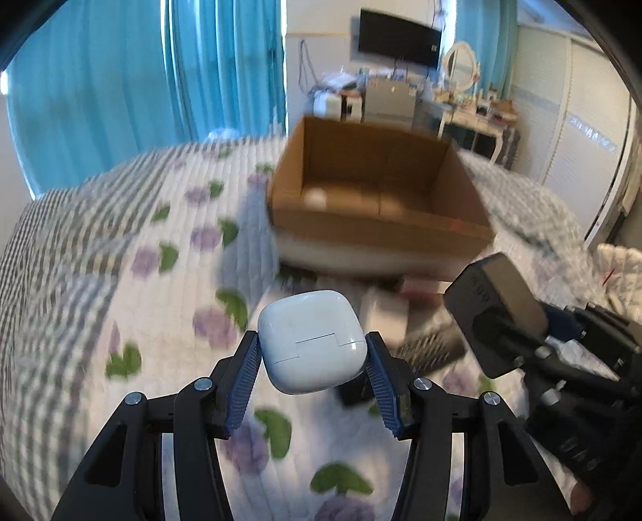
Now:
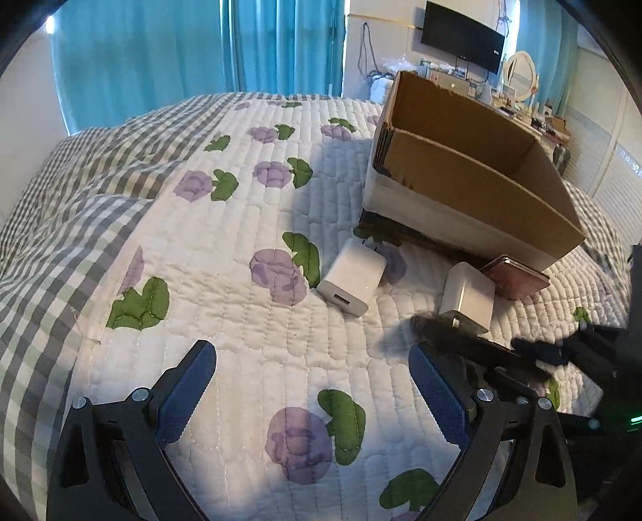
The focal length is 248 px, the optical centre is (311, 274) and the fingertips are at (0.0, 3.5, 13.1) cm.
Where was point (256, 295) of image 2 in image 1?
[199, 345]
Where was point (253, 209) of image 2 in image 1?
[191, 273]
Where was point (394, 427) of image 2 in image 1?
[316, 432]
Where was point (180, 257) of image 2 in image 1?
[143, 324]
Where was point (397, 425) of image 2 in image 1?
[318, 430]
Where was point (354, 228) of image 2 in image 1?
[275, 274]
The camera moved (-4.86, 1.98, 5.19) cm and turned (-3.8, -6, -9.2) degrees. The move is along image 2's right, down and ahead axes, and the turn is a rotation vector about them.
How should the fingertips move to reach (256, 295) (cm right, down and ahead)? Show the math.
Same point in image 1: (199, 345)
Lens distortion: too large to triangulate
Depth ≈ 15.6 cm
Right of the camera = (x - centre x) * depth / focal length = (256 - 311) * 15.6 / 248 = -3.5 cm
Down from the camera = (y - centre y) * depth / focal length = (295 - 274) * 15.6 / 248 = 1.3 cm
From the fingertips = (right, down, depth) - fingertips = (-3.5, 1.3, 15.6) - (0.0, 3.5, 13.1) = (-3.5, -2.2, 2.5) cm
Between the fingers? no
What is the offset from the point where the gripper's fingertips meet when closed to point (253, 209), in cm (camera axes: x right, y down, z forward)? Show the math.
Same point in image 1: (191, 273)
Lens distortion: small
Corrected for the turn = (191, 273) rotated by (3.8, 6, 9.2) degrees = (224, 241)
Disparity in y = 241 - 209 = 32 px
Pixels from centre = 241 - 274 = -33 px
Depth = (focal length * move down - pixels from centre * move ahead) / disparity = (248 * 1.98 - (-33) * 5.19) / 32 = (491.04 - (-171.27)) / 32 = 662.31 / 32 = 20.7 cm
Right of the camera ≈ -5.1 cm
Down from the camera ≈ -5.7 cm
From the fingertips = (right, down, depth) - fingertips = (-5.1, -5.7, 20.7) - (0.0, 3.5, 13.1) = (-5.1, -9.2, 7.6) cm
Between the fingers? no
